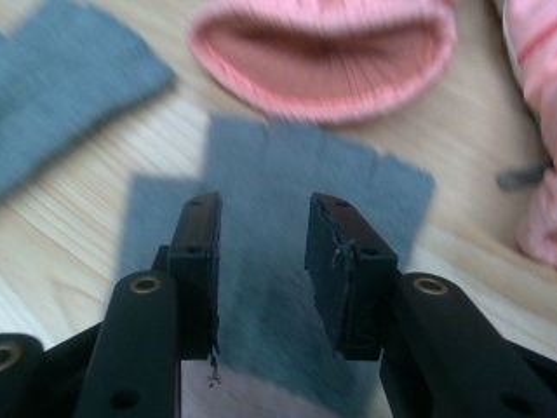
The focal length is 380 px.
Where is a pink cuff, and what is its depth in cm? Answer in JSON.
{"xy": [329, 61], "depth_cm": 15.1}
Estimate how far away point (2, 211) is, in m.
0.16
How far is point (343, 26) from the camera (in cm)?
12.9
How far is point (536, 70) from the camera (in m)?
0.16
